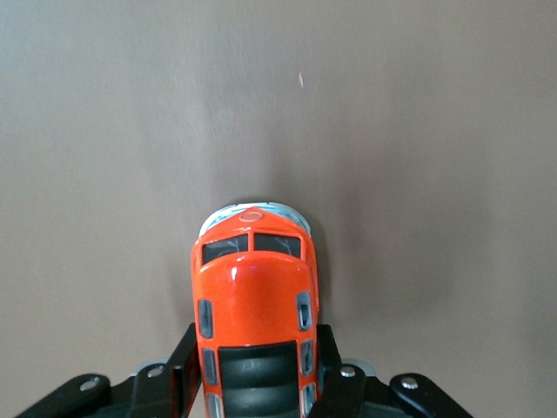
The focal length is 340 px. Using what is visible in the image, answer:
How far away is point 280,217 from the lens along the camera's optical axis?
13.5 centimetres

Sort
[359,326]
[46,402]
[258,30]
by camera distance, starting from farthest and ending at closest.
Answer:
[359,326], [258,30], [46,402]

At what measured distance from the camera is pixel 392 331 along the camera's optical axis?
0.169 m

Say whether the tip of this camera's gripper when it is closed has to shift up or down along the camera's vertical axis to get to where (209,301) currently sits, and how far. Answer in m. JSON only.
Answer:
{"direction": "up", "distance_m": 0.031}

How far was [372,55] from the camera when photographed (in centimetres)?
14.9

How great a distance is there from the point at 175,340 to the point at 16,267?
87 mm

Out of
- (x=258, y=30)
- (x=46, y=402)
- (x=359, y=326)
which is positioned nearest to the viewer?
(x=46, y=402)

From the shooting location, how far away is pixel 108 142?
15.7 centimetres

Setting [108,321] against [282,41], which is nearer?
[282,41]

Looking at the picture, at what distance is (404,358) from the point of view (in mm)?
171

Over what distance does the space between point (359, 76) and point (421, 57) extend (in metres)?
0.029

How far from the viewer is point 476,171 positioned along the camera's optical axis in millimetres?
156

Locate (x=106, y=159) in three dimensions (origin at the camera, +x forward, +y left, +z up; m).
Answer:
(0.158, 0.082, 0.025)

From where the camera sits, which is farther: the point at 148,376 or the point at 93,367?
the point at 93,367

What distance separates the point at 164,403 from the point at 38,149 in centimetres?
13.4

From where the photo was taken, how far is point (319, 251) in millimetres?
164

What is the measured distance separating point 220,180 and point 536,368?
0.184 meters

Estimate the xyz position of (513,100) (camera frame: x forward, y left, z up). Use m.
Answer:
(0.151, -0.105, 0.051)

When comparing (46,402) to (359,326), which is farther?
(359,326)

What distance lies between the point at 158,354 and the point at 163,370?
6.4 centimetres

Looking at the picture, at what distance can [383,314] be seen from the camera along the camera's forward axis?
0.549 ft

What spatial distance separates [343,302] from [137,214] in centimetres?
10.9

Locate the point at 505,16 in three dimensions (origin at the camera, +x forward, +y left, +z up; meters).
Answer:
(0.146, -0.097, 0.086)

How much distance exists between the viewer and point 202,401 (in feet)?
0.581

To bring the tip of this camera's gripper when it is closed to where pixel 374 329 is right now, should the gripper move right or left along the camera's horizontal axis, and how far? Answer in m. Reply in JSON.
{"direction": "right", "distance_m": 0.057}

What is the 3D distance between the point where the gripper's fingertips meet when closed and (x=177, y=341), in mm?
44

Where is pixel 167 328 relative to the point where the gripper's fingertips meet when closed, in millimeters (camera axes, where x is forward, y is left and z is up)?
(7, 48, 3)
